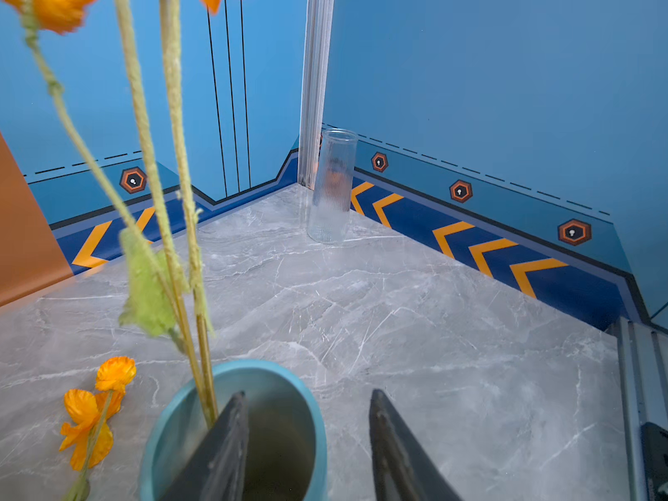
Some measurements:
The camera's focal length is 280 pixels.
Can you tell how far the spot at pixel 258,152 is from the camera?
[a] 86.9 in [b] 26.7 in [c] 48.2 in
[b] 26.7 in

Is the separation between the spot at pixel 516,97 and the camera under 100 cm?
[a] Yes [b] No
[a] Yes

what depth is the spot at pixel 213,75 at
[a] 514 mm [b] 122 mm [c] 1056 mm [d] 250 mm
[a] 514 mm

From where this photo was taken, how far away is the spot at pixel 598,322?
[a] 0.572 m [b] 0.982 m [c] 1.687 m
[a] 0.572 m

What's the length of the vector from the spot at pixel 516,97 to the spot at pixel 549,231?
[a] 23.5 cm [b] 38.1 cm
[a] 23.5 cm

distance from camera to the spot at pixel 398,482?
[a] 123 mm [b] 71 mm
[b] 71 mm

